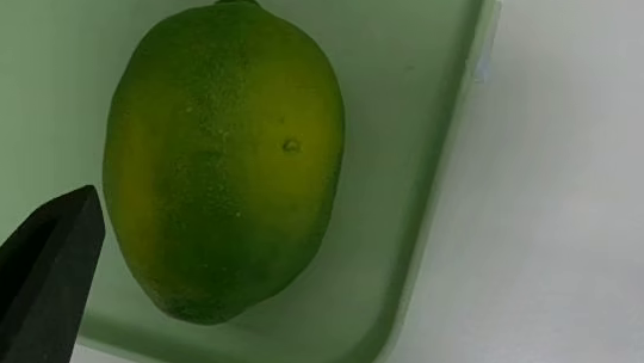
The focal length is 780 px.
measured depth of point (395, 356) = 0.240 metres.
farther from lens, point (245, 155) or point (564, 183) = Point (564, 183).
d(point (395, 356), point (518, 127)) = 0.080 metres.
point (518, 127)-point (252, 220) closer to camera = Point (252, 220).
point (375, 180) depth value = 0.239 metres.
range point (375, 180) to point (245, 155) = 0.067 metres.
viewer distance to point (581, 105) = 0.233 metres.
